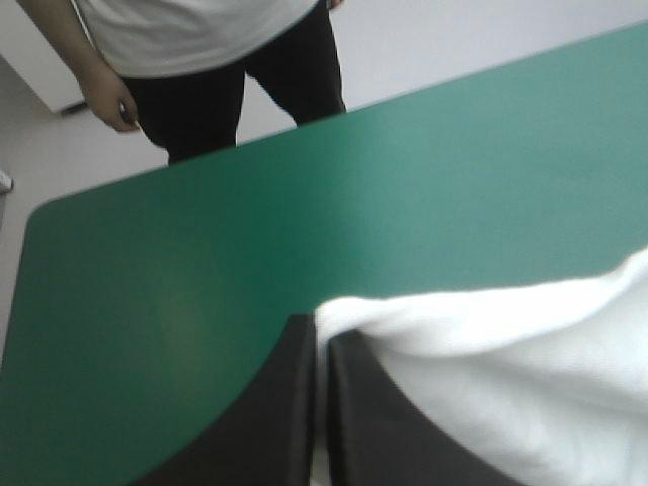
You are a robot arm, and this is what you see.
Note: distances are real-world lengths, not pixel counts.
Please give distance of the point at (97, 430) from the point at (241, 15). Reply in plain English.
The estimated distance from the point at (241, 15) to the point at (97, 430) is 573 millimetres.
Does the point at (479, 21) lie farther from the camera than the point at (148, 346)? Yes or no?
yes
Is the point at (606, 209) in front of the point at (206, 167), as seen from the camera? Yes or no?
yes
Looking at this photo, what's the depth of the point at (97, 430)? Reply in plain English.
In this image, the depth of the point at (97, 430) is roughly 497 millimetres.
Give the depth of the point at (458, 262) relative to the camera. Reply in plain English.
The z-distance from the camera to the point at (458, 262) is 518 millimetres.
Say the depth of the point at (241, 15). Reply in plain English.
The camera depth at the point at (241, 15) is 741 millimetres.
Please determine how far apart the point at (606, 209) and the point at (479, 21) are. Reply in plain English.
The straight-line distance between the point at (606, 209) and the point at (479, 21) is 1382 millimetres.
